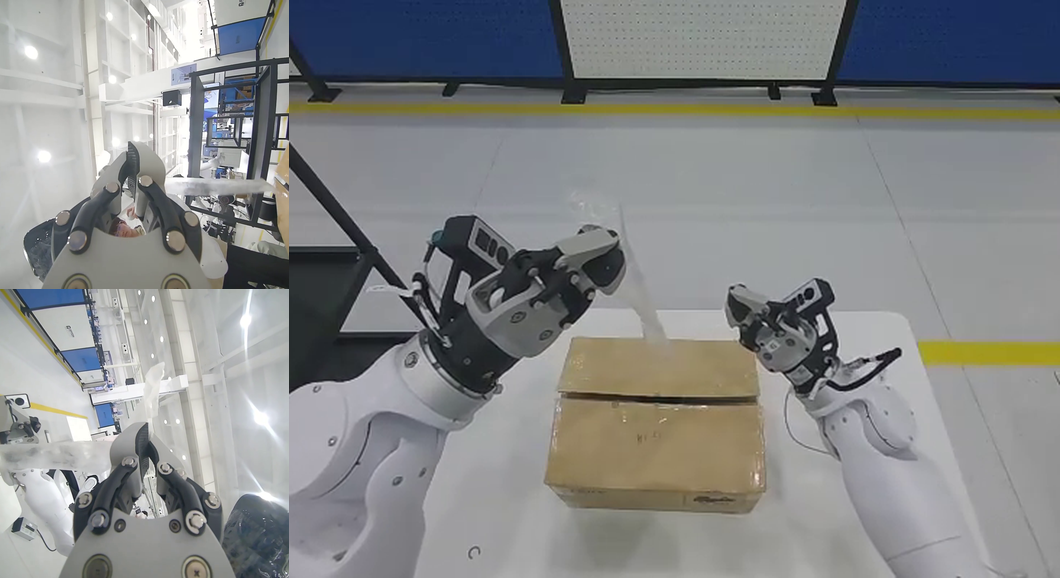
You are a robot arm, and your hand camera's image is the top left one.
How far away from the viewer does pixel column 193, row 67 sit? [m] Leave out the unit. 3.308
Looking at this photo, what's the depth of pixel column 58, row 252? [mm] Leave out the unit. 53
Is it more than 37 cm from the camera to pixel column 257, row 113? Yes.
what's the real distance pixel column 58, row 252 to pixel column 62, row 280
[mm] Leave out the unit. 15
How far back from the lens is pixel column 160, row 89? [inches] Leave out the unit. 138.4
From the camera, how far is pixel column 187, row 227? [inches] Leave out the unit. 2.6
